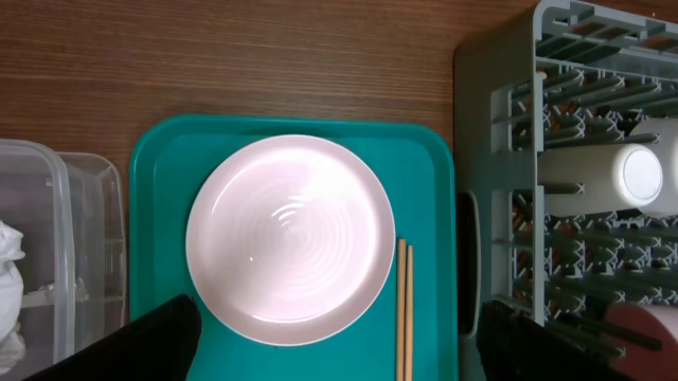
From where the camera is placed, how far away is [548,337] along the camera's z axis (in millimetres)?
70

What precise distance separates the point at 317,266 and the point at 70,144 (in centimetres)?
22.9

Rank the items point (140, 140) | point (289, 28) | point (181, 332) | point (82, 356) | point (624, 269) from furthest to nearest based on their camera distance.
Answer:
point (624, 269) > point (289, 28) > point (140, 140) > point (181, 332) > point (82, 356)

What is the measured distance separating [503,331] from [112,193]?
296 mm

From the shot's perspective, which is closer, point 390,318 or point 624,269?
point 390,318

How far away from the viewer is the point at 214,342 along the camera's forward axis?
30.1 centimetres

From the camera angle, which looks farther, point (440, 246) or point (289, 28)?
point (440, 246)

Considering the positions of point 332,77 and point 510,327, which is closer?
point 510,327

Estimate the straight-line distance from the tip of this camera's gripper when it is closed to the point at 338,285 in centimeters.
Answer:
24.0

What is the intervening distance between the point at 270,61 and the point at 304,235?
0.166 m

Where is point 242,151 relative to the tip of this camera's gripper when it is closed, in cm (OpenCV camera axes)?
(-8.1, -6.7, 19.5)

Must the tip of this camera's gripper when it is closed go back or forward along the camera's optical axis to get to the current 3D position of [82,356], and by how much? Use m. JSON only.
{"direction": "back", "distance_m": 0.035}

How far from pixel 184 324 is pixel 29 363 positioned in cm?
27.5

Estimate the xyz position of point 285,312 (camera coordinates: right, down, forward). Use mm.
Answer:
(-50, 111, 313)

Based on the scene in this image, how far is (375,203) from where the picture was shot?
13.08 inches

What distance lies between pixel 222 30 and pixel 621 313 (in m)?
0.488

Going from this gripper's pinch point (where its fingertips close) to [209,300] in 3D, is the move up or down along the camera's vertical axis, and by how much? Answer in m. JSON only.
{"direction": "down", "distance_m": 0.057}

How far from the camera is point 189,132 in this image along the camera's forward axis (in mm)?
296

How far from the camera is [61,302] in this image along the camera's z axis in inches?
7.28

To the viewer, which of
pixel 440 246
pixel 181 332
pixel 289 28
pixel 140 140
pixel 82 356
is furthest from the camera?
pixel 440 246

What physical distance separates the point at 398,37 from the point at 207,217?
26.4 cm

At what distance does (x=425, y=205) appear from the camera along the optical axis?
36.4 cm

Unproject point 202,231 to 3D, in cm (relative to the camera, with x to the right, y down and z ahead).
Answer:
(-11.5, 3.4, 28.8)

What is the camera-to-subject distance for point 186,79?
0.300 metres

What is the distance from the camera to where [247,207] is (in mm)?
305

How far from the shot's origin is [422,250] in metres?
0.362

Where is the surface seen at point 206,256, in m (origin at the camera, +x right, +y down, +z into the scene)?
(-0.113, 0.056, 0.291)
